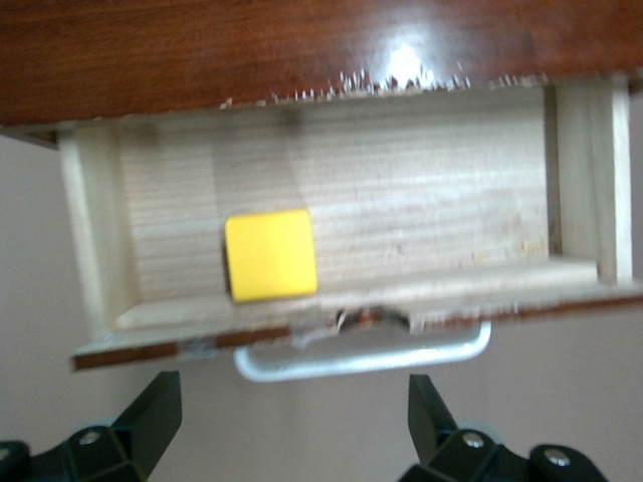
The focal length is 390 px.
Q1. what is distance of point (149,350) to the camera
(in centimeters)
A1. The depth is 21.3 centimeters.

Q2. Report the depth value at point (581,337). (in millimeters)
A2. Maybe 412 millimeters.

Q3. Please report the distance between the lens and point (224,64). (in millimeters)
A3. The camera is 177 millimeters from point (224,64).

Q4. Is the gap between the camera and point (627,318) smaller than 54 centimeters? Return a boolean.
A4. True

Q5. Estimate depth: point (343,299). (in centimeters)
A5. The camera is 23.5 centimeters from point (343,299).

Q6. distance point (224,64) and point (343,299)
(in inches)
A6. The distance is about 5.6 inches.

